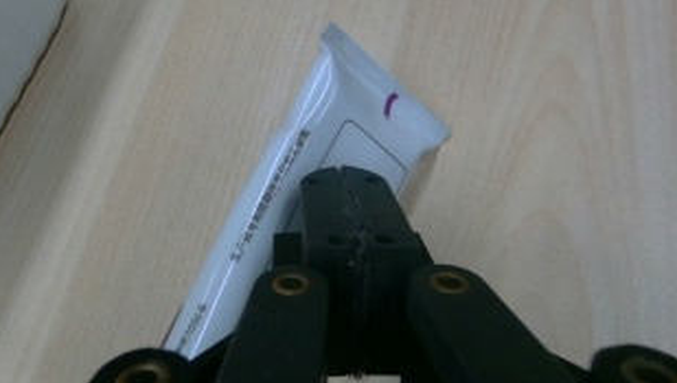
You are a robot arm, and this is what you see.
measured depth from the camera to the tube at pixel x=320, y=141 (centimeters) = 10.1
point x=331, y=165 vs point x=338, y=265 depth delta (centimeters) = 2.8
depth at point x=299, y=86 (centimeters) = 15.1
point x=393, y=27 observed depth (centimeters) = 15.2
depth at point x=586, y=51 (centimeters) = 14.0
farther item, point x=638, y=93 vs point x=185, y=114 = point x=185, y=114
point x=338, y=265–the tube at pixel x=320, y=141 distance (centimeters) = 3.3
